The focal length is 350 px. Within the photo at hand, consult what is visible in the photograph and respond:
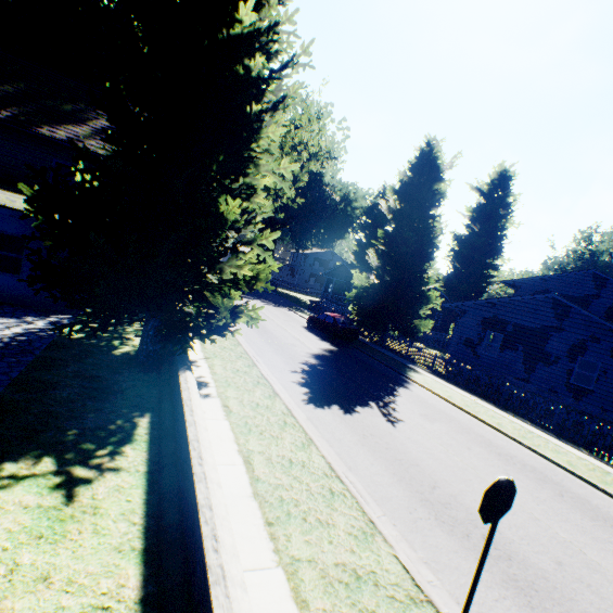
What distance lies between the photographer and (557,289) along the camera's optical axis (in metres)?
29.0

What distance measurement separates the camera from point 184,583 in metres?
4.05

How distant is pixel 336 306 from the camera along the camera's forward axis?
44.7 m

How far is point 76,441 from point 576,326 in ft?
78.1

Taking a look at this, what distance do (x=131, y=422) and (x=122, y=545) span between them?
10.4 ft

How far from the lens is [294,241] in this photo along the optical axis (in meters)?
60.4

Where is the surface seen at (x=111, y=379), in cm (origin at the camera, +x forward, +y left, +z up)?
(898, 502, -187)

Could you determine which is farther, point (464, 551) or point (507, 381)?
point (507, 381)

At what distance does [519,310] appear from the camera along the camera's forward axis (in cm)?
2192

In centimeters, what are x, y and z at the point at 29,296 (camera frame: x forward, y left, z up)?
(1315, 1043, 37)

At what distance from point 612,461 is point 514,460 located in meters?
6.16

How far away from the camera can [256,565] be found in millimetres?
4542

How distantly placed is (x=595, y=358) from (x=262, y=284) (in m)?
19.2

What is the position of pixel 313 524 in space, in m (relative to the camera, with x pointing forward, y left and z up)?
(5.56, -0.11, -3.47)

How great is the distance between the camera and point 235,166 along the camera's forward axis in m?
10.0

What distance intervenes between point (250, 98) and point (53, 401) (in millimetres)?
8861

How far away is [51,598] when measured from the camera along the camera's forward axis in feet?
11.9

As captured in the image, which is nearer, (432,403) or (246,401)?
(246,401)

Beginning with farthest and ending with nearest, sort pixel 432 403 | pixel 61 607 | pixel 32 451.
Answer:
pixel 432 403, pixel 32 451, pixel 61 607

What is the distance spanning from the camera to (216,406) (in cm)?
883

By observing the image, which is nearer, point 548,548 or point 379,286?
point 548,548

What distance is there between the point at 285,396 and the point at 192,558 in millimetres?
6929

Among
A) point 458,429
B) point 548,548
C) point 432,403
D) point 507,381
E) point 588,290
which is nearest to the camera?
point 548,548
